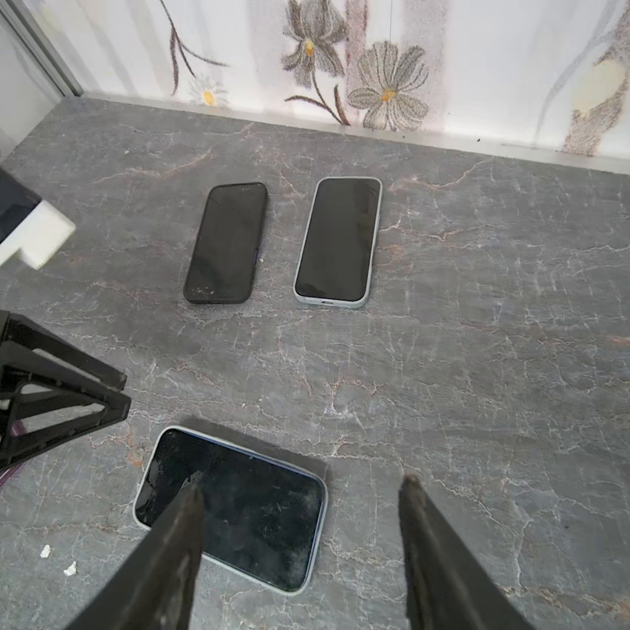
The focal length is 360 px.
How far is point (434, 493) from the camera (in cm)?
26.1
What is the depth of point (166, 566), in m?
0.073
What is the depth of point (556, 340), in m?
0.292
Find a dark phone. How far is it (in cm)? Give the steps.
Position in the image: (265, 500)
Edge pixels: (145, 473), (318, 540)
Size in the image = √((318 - 145)² + (540 - 473)²) = 186 px
Real size ≈ 15.1 cm
Depth = focal length × real size / size in the image = 360 × 15.1 / 186 = 29.2 cm
